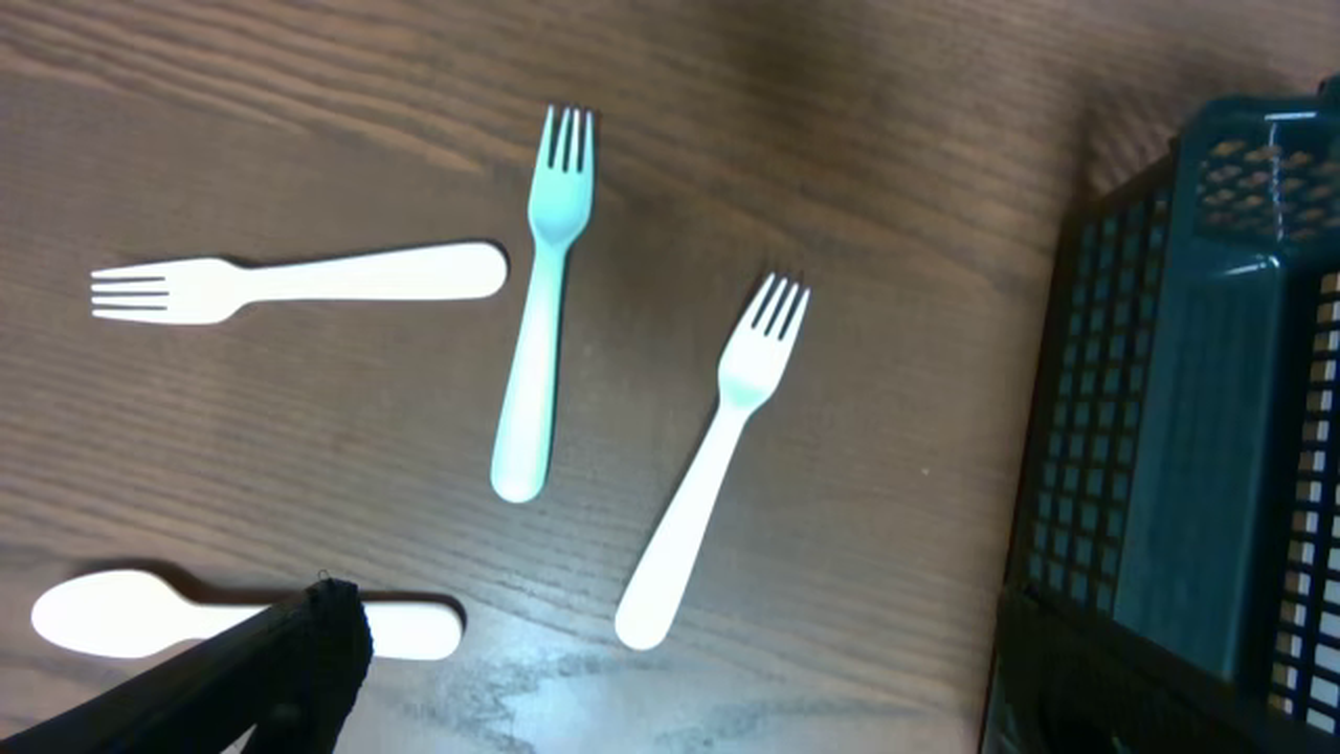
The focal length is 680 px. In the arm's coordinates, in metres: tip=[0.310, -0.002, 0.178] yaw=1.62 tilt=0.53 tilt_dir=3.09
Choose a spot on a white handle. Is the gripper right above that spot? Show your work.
White handle: at (658, 583)
Going straight down, the gripper lands at: (645, 490)
Error right in the image ≈ 0.006 m
Error up in the image ≈ -0.038 m
Image right, in the arm's axes = (cos(yaw), sin(yaw)) = (cos(1.62), sin(1.62)) = (-0.049, 0.999)
Image up, in the arm's axes = (-sin(yaw), cos(yaw)) = (-0.999, -0.049)
Move = error right × image right + error up × image up = 0.006 × (-0.049, 0.999) + (-0.038) × (-0.999, -0.049) = (0.038, 0.008) m
Goal = tip + move = (0.310, -0.002) + (0.038, 0.008) = (0.348, 0.006) m
Length of the move = √(0.038² + 0.008²) = 0.039 m
Lined up (within 0.02 m)? 0.039 ≥ 0.02, so no
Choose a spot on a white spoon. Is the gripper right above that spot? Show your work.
White spoon: at (114, 614)
Going straight down, the gripper lands at: (645, 490)
Error right in the image ≈ -0.210 m
Error up in the image ≈ -0.052 m
Image right, in the arm's axes = (cos(yaw), sin(yaw)) = (cos(1.62), sin(1.62)) = (-0.049, 0.999)
Image up, in the arm's axes = (-sin(yaw), cos(yaw)) = (-0.999, -0.049)
Move = error right × image right + error up × image up = -0.210 × (-0.049, 0.999) + (-0.052) × (-0.999, -0.049) = (0.062, -0.207) m
Goal = tip + move = (0.310, -0.002) + (0.062, -0.207) = (0.372, -0.209) m
Length of the move = √(0.062² + (-0.207)²) = 0.216 m
Lined up (within 0.02 m)? 0.216 ≥ 0.02, so no
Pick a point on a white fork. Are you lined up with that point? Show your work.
White fork: at (189, 292)
Going straight down, the gripper lands at: (645, 490)
Error right in the image ≈ -0.188 m
Error up in the image ≈ 0.078 m
Image right, in the arm's axes = (cos(yaw), sin(yaw)) = (cos(1.62), sin(1.62)) = (-0.049, 0.999)
Image up, in the arm's axes = (-sin(yaw), cos(yaw)) = (-0.999, -0.049)
Move = error right × image right + error up × image up = -0.188 × (-0.049, 0.999) + 0.078 × (-0.999, -0.049) = (-0.069, -0.192) m
Goal = tip + move = (0.310, -0.002) + (-0.069, -0.192) = (0.241, -0.194) m
Length of the move = √((-0.069)² + (-0.192)²) = 0.204 m
Lined up (within 0.02 m)? 0.204 ≥ 0.02, so no
